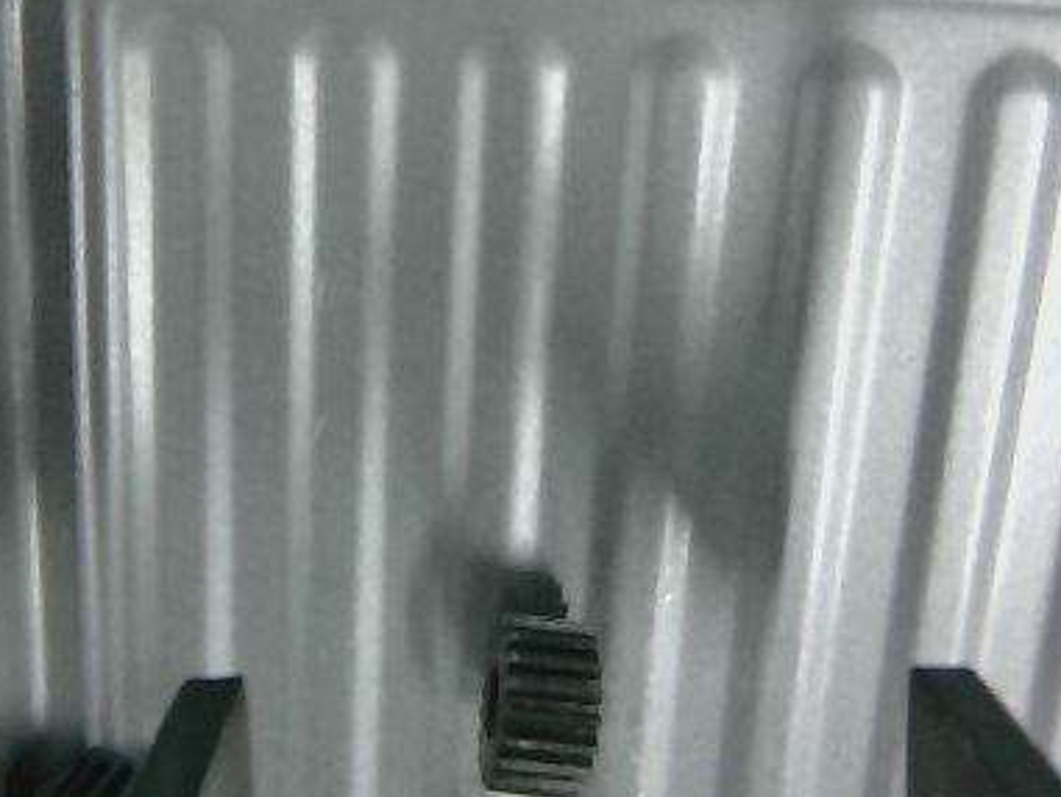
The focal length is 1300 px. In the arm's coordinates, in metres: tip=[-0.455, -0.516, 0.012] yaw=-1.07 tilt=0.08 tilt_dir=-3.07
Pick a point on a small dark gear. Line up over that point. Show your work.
Small dark gear: at (541, 692)
Going straight down, the gripper lands at: (571, 720)
Offset right in the picture ~ -0.003 m
Offset up in the picture ~ 0.005 m
Picture right, in the arm's axes = (cos(yaw), sin(yaw)) = (cos(-1.07), sin(-1.07)) = (0.480, -0.877)
Picture up, in the arm's axes = (-sin(yaw), cos(yaw)) = (0.877, 0.480)
Move = offset right * picture right + offset up * picture up = -0.003 * (0.480, -0.877) + 0.005 * (0.877, 0.480) = (0.003, 0.005) m
New position = tip + move = (-0.455, -0.516) + (0.003, 0.005) = (-0.452, -0.511) m
Length of the move = sqrt(0.003**2 + 0.005**2) = 0.006 m
Lined up already (within 0.02 m)? 0.006 < 0.02, so yes
